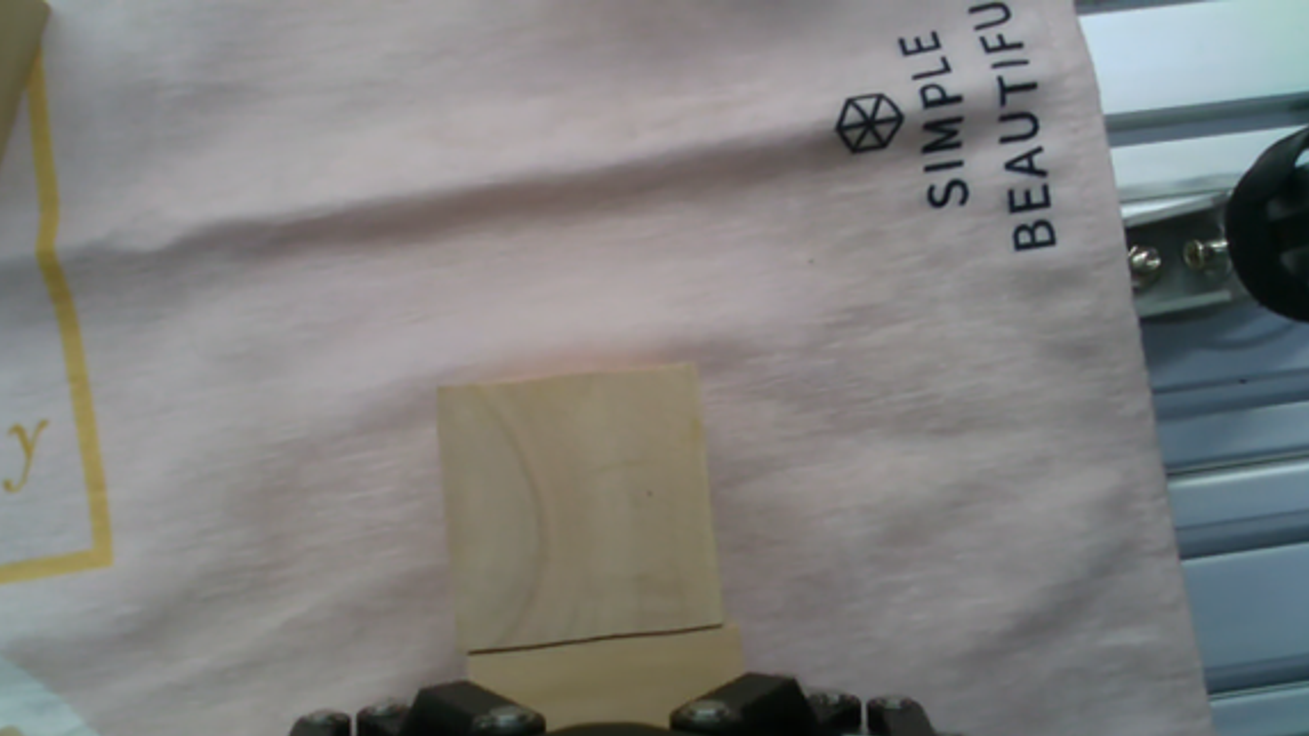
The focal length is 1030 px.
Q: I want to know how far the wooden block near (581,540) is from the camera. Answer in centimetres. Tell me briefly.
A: Maybe 22.9 cm.
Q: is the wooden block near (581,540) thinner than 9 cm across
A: yes
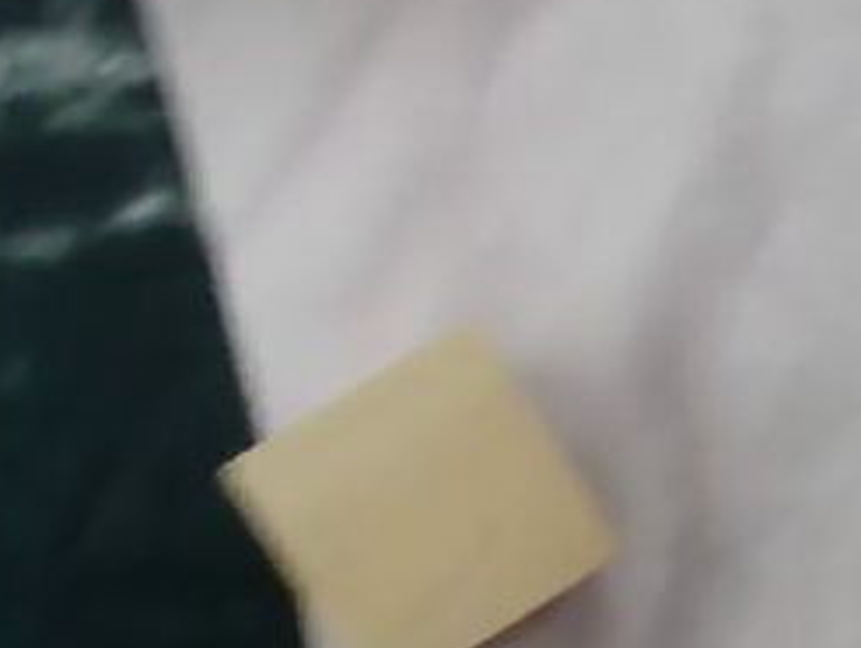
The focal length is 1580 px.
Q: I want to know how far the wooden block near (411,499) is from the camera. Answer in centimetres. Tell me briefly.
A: Maybe 32.2 cm.
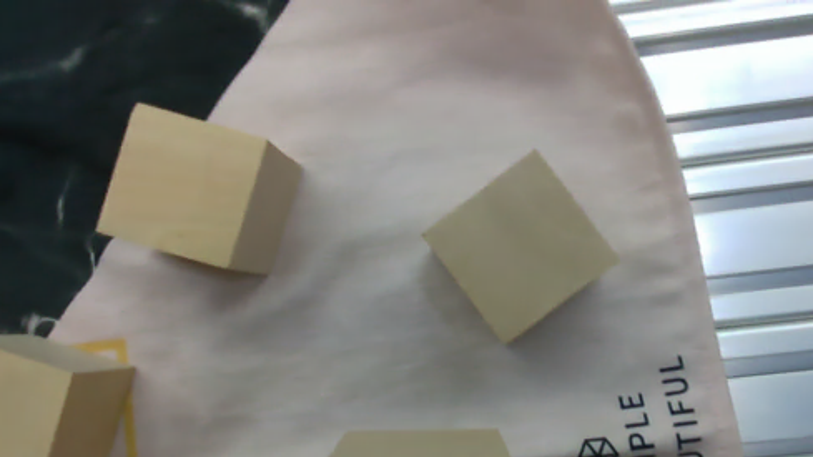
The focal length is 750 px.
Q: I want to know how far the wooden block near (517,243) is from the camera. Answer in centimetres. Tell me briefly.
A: Maybe 30.9 cm.
